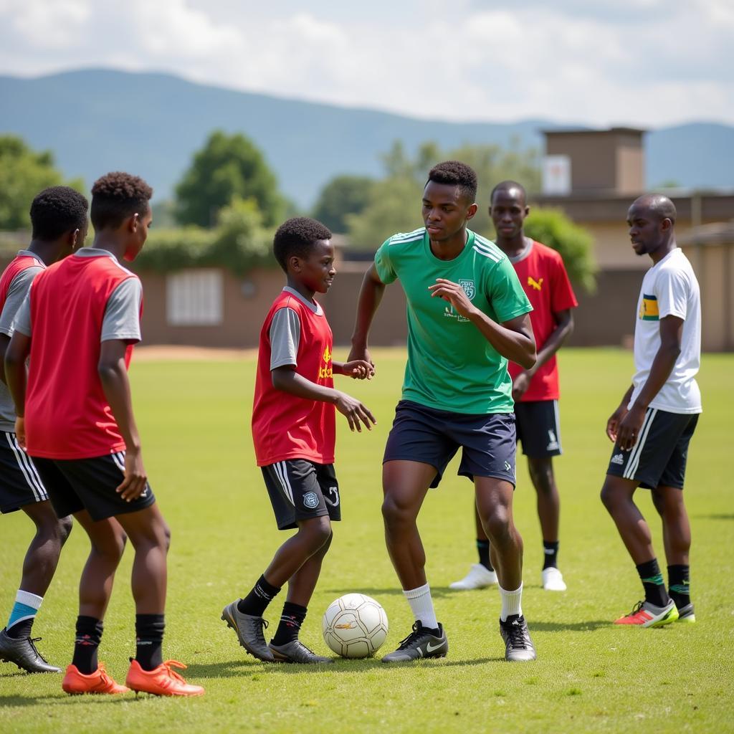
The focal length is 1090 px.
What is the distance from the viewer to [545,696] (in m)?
5.02

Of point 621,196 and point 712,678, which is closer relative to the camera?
point 712,678

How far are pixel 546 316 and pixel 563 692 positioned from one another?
3.77m

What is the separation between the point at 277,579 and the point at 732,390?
22.9 m

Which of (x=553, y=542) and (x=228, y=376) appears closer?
(x=553, y=542)

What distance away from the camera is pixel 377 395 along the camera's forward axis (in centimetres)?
2572

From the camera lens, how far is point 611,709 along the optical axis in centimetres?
481

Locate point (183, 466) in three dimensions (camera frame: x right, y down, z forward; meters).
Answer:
(-2.49, 1.35, 14.73)

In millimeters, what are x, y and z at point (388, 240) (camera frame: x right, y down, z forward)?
(122, -708, 6082)

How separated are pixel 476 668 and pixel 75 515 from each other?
85.4 inches

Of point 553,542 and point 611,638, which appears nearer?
point 611,638

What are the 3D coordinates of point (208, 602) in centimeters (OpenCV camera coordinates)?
(-106, 158, 729)

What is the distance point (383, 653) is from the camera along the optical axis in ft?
20.2

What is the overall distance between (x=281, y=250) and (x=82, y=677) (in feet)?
8.15

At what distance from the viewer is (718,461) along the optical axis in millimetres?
15117

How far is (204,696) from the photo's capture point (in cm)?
503

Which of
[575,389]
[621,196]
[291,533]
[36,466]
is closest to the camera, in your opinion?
[36,466]

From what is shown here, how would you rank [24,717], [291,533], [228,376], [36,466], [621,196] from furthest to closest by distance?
1. [621,196]
2. [228,376]
3. [291,533]
4. [36,466]
5. [24,717]

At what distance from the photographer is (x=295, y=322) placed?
5789 mm

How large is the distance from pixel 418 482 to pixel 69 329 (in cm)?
204

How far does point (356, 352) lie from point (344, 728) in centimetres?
243

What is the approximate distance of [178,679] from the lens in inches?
200

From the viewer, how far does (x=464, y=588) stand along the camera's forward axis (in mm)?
7902
